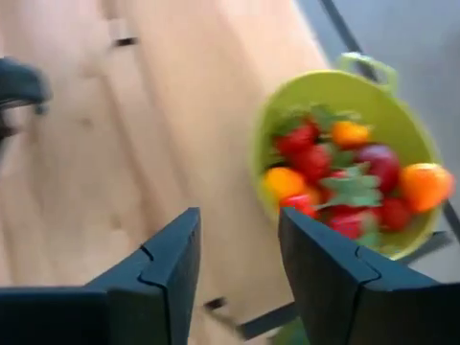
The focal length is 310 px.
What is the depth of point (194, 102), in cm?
30.1
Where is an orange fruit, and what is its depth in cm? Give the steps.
Position in the image: (425, 180)
Opposite edges: (415, 163), (438, 204)
Apparent span = √((438 - 415)² + (204 - 163)²) = 47 px
Actual span ≈ 3.2 cm
Depth = focal length × actual span / apparent span = 310 × 3.2 / 47 = 21.1 cm
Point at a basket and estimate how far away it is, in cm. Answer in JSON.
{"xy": [334, 87], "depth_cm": 26.3}
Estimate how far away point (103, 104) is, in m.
0.439
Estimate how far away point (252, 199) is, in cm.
28.0
